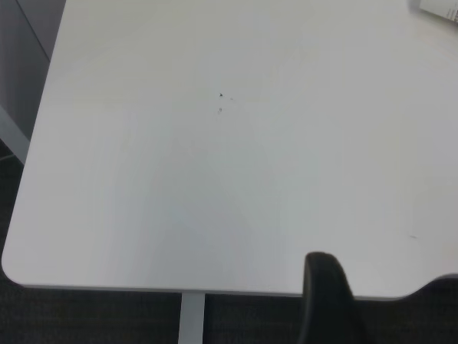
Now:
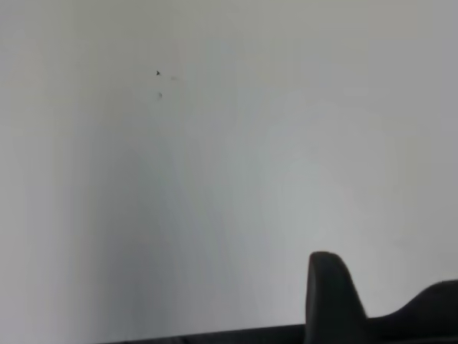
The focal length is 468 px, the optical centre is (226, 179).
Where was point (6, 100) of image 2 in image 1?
[108, 100]
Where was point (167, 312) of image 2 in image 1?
[205, 270]
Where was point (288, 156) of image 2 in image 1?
[321, 161]
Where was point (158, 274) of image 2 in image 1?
[201, 238]
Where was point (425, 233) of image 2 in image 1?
[439, 234]
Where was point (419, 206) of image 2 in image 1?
[434, 211]
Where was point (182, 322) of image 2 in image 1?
[217, 280]
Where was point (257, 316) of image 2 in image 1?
[283, 285]
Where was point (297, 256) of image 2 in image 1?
[323, 239]
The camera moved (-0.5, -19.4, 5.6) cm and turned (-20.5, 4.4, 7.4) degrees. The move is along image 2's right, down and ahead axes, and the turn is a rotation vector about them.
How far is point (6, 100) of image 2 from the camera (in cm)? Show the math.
Match in image 1: (108, 100)
Lens distortion: small
Without the rotation = (108, 100) rotated by (20.5, -4.4, -7.4) degrees = (27, -74)
Shift in y = -74 − 100 = -174 px
Pixels from centre = -74 − 179 = -253 px
Depth = (focal length × move down − pixels from centre × move ahead) ÷ shift = (468 × (-19.4) − (-253) × 5.6) ÷ (-174) = (-9079.2 − (-1416.8)) ÷ (-174) = -7662.4 ÷ (-174) = 44.0 cm
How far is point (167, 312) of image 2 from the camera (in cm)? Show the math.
Match in image 1: (205, 270)
Lens distortion: small
Without the rotation = (205, 270) rotated by (20.5, -4.4, -7.4) degrees = (170, 105)
Shift in y = 105 − 312 = -207 px
Pixels from centre = 105 − 179 = -74 px
Depth = (focal length × move down − pixels from centre × move ahead) ÷ shift = (468 × (-19.4) − (-74) × 5.6) ÷ (-207) = (-9079.2 − (-414.4)) ÷ (-207) = -8664.8 ÷ (-207) = 41.9 cm
